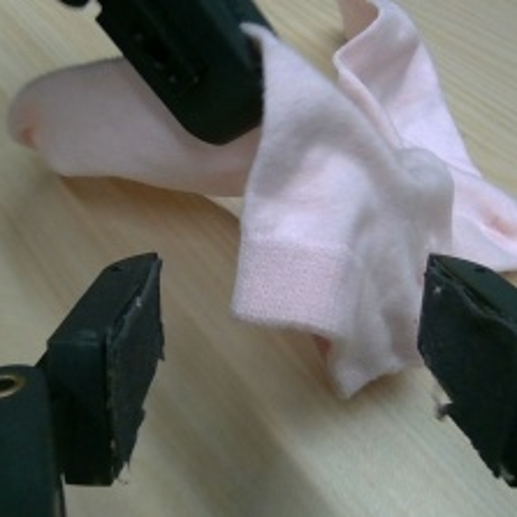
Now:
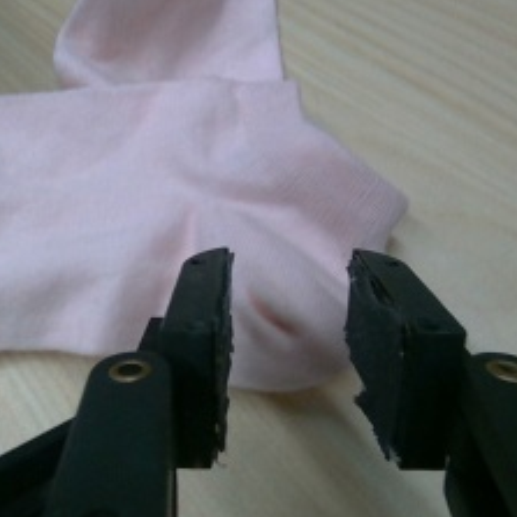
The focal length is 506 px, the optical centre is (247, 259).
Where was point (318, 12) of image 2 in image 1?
[464, 94]
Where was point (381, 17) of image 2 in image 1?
[511, 107]
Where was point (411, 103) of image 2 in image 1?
out of view
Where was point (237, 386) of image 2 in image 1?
hidden
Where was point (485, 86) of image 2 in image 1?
out of view
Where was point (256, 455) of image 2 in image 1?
hidden
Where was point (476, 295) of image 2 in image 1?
out of view
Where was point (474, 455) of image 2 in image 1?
on the gripper
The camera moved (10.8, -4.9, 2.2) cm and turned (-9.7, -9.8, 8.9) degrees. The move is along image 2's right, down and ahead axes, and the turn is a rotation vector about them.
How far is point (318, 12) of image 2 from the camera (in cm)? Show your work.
Match in image 1: (464, 94)
Lens distortion: small
With the camera's turn undone = (464, 94) rotated by (9.7, 9.8, -8.9) degrees = (558, -75)
Shift in x = 558 − 318 = 240 px
Pixels from centre = 558 − 247 = 311 px
Depth = (focal length × move right − pixels from centre × move ahead) ÷ shift = (506 × 10.8 − 311 × 2.2) ÷ 240 = (5464.8 − 684.2) ÷ 240 = 4780.6 ÷ 240 = 19.9 cm
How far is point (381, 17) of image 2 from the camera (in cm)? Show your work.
Match in image 1: (511, 107)
Lens distortion: small
With the camera's turn undone = (511, 107) rotated by (9.7, 9.8, -8.9) degrees = (621, -73)
Shift in x = 621 − 381 = 240 px
Pixels from centre = 621 − 247 = 374 px
Depth = (focal length × move right − pixels from centre × move ahead) ÷ shift = (506 × 10.8 − 374 × 2.2) ÷ 240 = (5464.8 − 822.8) ÷ 240 = 4642 ÷ 240 = 19.3 cm
